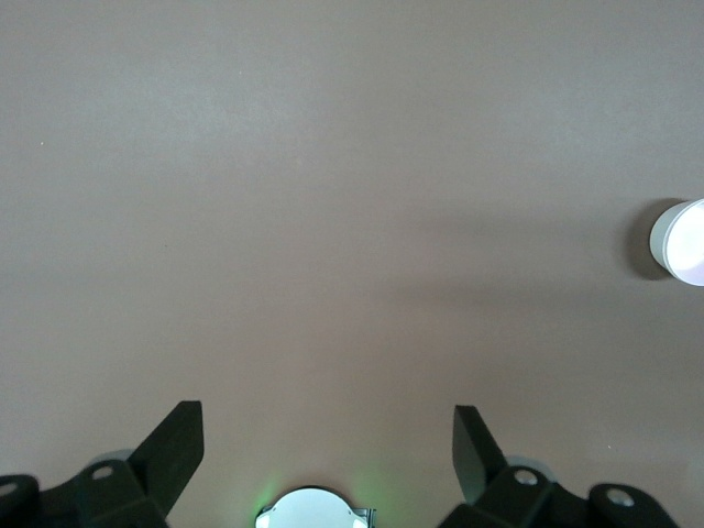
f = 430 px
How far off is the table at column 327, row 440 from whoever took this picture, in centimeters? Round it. 69 cm
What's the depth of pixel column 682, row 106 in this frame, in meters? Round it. 0.56 m
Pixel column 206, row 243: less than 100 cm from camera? yes
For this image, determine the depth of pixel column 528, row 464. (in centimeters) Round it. 68 cm
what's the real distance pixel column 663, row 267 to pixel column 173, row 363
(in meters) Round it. 0.75 m
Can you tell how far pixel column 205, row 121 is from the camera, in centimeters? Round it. 57 cm
